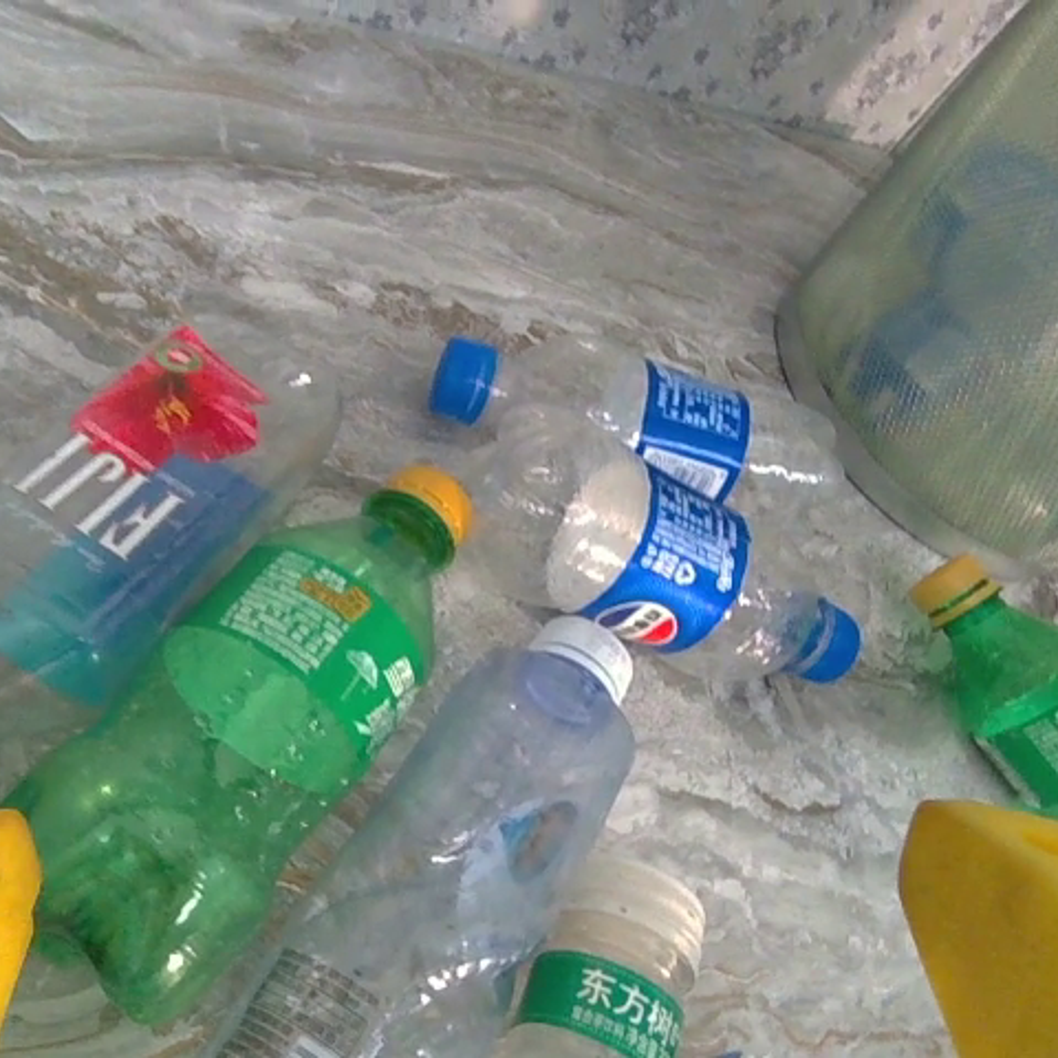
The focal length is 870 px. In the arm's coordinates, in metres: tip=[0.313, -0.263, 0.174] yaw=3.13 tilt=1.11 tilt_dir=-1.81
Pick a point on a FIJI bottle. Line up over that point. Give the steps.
FIJI bottle: pixel (65, 585)
Spot straight below the gripper: (231, 991)
Offset right in the image: about -0.053 m
Offset up in the image: about 0.075 m
Image right, in the arm's axes = (cos(yaw), sin(yaw)) = (cos(3.13), sin(3.13)) = (-1.000, 0.012)
Image up, in the arm's axes = (-sin(yaw), cos(yaw)) = (-0.012, -1.000)
Move = offset right * image right + offset up * image up = -0.053 * (-1.000, 0.012) + 0.075 * (-0.012, -1.000) = (0.052, -0.076) m
Target = tip + move = (0.313, -0.263) + (0.052, -0.076) = (0.365, -0.339) m
Distance to move = sqrt(0.052^2 + (-0.076)^2) = 0.092 m
Lined up already (within 0.02 m)? 0.092 >= 0.02, so no
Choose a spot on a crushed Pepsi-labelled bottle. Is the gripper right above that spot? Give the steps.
Crushed Pepsi-labelled bottle: pixel (651, 563)
Spot straight below the gripper: (231, 991)
Offset right in the image: about 0.108 m
Offset up in the image: about 0.121 m
Image right, in the arm's axes = (cos(yaw), sin(yaw)) = (cos(3.13), sin(3.13)) = (-1.000, 0.012)
Image up, in the arm's axes = (-sin(yaw), cos(yaw)) = (-0.012, -1.000)
Move = offset right * image right + offset up * image up = 0.108 * (-1.000, 0.012) + 0.121 * (-0.012, -1.000) = (-0.109, -0.120) m
Target = tip + move = (0.313, -0.263) + (-0.109, -0.120) = (0.204, -0.383) m
Distance to move = sqrt((-0.109)^2 + (-0.120)^2) = 0.162 m
Lined up (within 0.02 m)? 0.162 >= 0.02, so no
